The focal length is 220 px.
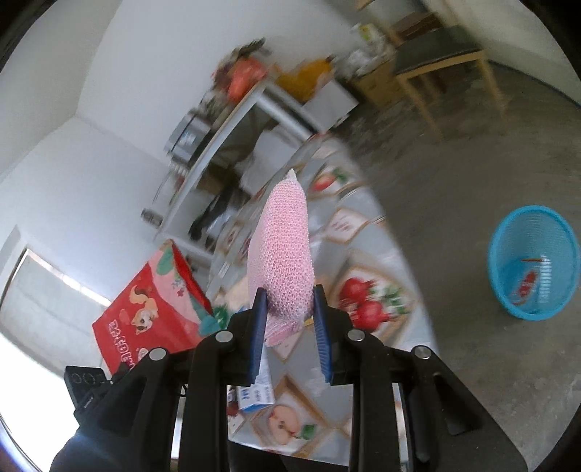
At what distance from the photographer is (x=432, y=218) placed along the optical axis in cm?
70.8

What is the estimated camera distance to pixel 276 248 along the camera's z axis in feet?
0.424

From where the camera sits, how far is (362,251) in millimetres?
306

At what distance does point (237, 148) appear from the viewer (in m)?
1.902

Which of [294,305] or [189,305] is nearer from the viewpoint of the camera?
[294,305]

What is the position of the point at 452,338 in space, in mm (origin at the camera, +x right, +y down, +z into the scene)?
(481, 286, 471)

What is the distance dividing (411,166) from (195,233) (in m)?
1.458

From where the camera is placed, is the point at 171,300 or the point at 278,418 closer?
the point at 171,300

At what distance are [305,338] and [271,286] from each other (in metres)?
0.221

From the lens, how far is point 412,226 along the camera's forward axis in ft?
2.522

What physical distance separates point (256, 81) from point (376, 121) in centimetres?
83.4

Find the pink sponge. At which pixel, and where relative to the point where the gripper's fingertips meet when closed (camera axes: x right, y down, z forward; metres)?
(281,254), offset (-0.004, -0.028, -0.002)

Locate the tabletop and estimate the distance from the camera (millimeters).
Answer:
(396,291), 249 millimeters

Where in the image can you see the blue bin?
(534, 269)

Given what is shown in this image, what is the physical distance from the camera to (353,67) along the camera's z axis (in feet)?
3.823

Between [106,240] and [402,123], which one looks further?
[106,240]

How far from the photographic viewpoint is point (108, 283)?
1379 millimetres

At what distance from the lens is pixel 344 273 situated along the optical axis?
0.303 meters

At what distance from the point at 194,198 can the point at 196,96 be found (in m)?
1.058

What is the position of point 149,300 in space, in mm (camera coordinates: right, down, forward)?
(-156, 68, 211)
